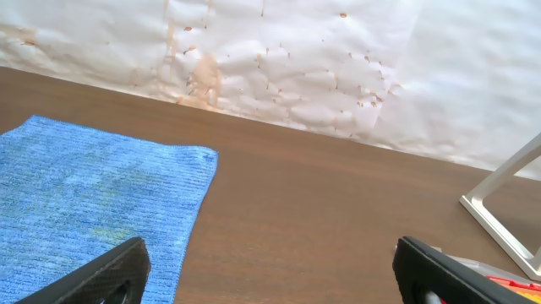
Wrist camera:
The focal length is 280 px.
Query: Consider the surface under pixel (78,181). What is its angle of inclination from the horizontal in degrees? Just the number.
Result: 0
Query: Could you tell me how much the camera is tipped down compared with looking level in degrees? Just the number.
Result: 29
